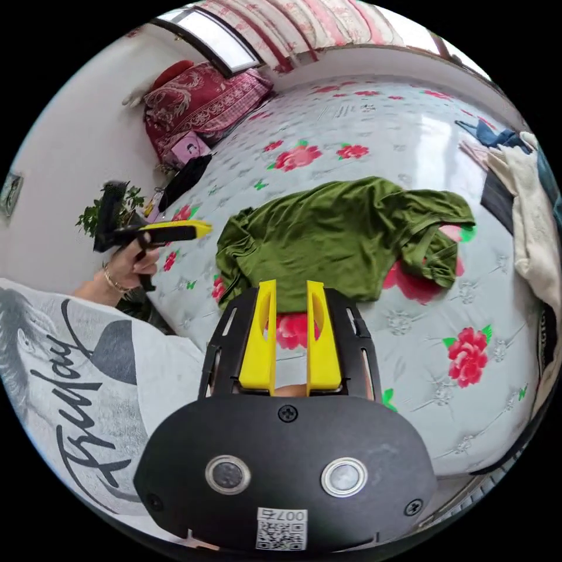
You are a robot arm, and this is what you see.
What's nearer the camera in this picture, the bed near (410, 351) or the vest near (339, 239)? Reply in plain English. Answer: Looking at the bed near (410, 351) and the vest near (339, 239), the camera sits closer to the bed.
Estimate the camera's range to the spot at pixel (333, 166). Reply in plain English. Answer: The estimated depth of the spot at pixel (333, 166) from the camera is 305 mm.
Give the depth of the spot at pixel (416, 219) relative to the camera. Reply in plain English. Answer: The picture puts the spot at pixel (416, 219) at a depth of 176 mm.
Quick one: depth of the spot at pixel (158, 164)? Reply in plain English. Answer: The distance from the camera to the spot at pixel (158, 164) is 848 mm.
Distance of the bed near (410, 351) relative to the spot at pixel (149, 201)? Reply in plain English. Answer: A straight line from the spot at pixel (149, 201) to the bed near (410, 351) would be 1583 mm long.
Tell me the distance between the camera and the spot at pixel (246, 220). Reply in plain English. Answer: In camera coordinates, the spot at pixel (246, 220) has a depth of 326 mm.
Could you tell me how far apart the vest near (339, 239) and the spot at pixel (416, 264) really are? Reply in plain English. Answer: The straight-line distance between the vest near (339, 239) and the spot at pixel (416, 264) is 120 mm.
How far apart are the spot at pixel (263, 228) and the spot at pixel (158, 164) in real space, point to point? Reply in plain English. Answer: The spot at pixel (263, 228) and the spot at pixel (158, 164) are 1372 mm apart.
